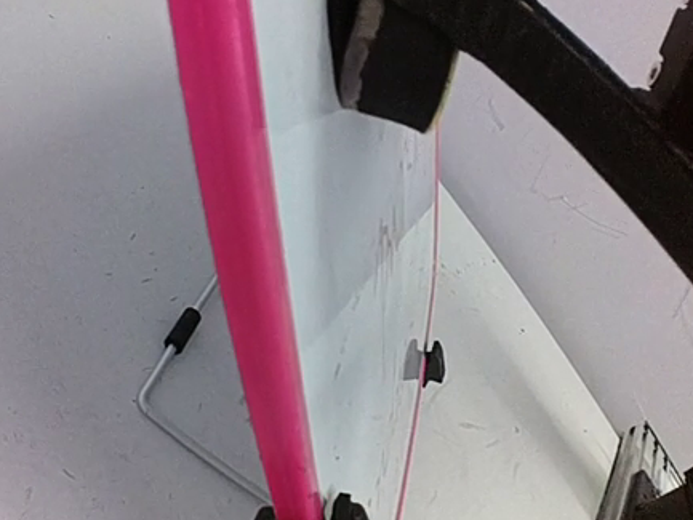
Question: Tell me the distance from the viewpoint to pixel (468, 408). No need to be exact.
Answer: About 42 cm from the camera.

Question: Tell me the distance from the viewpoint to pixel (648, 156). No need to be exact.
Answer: About 6 cm from the camera.

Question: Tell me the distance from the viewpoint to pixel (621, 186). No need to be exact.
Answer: About 7 cm from the camera.

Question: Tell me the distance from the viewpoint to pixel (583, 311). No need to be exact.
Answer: About 64 cm from the camera.

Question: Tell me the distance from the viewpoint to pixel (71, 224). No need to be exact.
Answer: About 27 cm from the camera.

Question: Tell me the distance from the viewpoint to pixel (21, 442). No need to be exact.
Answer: About 19 cm from the camera.

